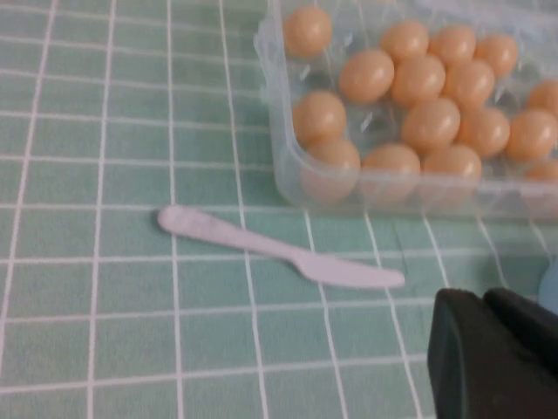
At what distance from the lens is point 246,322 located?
0.330 meters

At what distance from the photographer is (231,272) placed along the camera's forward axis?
1.134 feet

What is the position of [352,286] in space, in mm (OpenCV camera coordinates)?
(48, 48, 353)

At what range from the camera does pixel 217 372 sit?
0.308 meters

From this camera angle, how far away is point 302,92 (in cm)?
43.9

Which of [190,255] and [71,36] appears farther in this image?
[71,36]

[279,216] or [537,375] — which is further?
[279,216]

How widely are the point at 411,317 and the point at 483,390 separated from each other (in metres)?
0.286

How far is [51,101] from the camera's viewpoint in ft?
1.292

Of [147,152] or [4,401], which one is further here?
[147,152]

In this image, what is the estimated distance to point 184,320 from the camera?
1.056ft

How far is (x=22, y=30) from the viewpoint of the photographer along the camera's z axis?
1.408ft

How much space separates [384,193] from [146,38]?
0.250 metres

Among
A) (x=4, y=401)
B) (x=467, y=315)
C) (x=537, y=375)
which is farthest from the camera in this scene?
(x=4, y=401)

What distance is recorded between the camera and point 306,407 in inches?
11.97

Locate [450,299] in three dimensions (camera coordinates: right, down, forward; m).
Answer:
(0.034, 0.017, 0.109)

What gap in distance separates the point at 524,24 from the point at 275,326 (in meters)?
0.420

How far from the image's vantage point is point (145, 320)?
1.040 ft

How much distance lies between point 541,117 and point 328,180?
216mm

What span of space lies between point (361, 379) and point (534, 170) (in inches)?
8.97

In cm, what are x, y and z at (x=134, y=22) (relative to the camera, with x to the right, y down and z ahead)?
(-12.6, -16.7, 46.3)

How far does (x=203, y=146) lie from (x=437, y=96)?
194 millimetres

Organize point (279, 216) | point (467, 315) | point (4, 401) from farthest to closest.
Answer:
1. point (279, 216)
2. point (4, 401)
3. point (467, 315)
